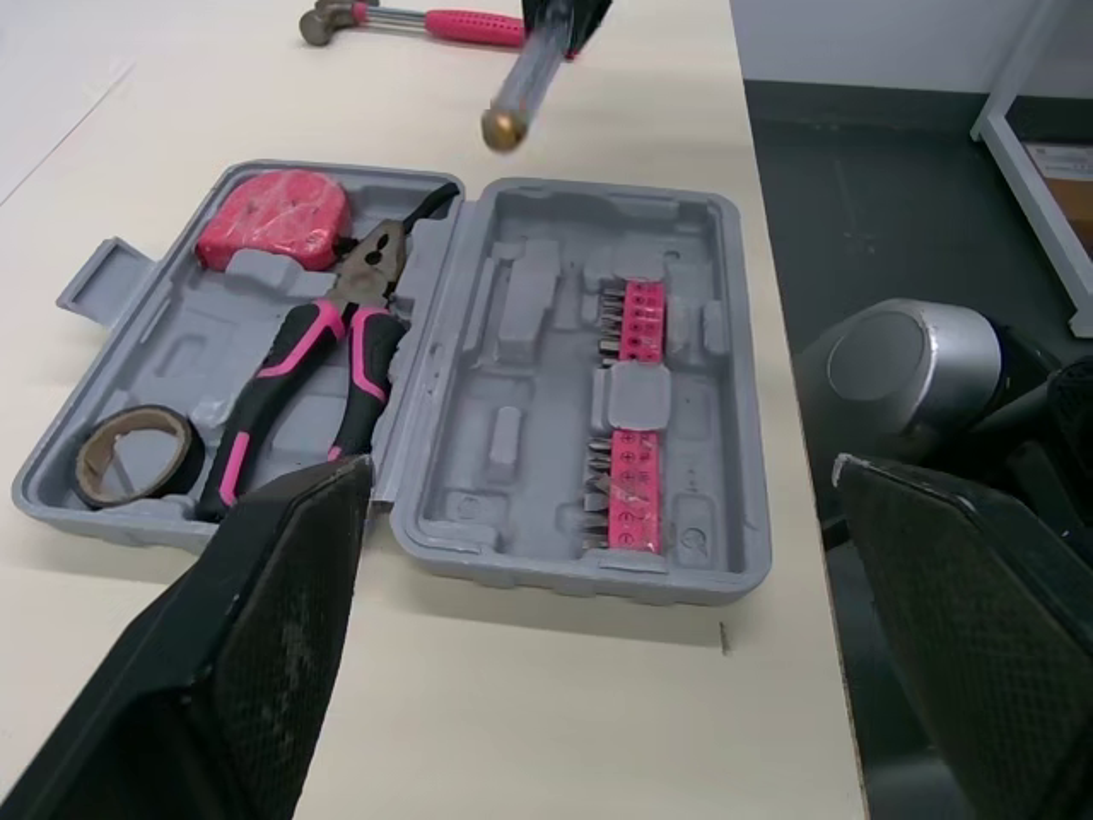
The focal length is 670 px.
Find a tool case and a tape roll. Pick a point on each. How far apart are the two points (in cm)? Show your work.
Tool case: at (502, 393), depth ~ 25.5 cm
Tape roll: at (96, 453), depth ~ 23.4 cm
Offset across the image ~ 14.4 cm
Depth offset = 25.5 - 23.4 = 2.1 cm
Straight-line distance = sqrt(offset across the image**2 + depth offset**2) = sqrt(14.4**2 + 2.1**2) = 14.6 cm
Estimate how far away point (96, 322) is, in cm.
26.0
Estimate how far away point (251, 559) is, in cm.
6.5
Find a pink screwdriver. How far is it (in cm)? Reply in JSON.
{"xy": [456, 26], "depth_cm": 43.9}
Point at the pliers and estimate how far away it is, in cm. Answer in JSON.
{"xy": [350, 311], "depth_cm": 27.8}
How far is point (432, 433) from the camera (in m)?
0.23
